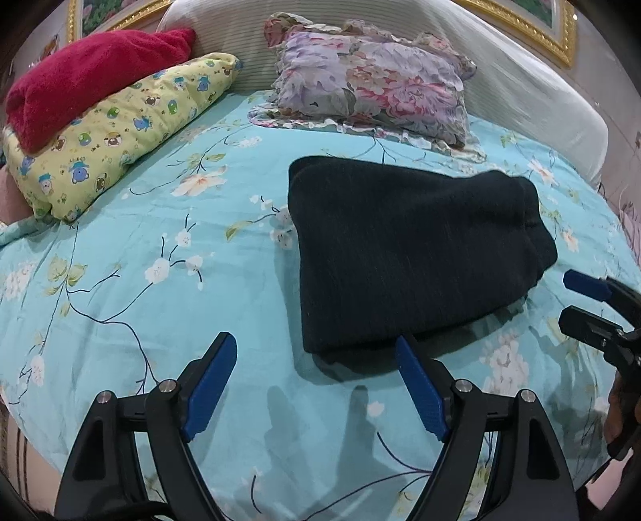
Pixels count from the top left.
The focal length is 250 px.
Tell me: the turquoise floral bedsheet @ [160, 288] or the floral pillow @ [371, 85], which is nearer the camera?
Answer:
turquoise floral bedsheet
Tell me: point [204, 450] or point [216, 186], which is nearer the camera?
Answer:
point [204, 450]
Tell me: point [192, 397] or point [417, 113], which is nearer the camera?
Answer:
point [192, 397]
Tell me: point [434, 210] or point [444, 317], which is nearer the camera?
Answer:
point [444, 317]
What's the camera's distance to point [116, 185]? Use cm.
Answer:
26.7
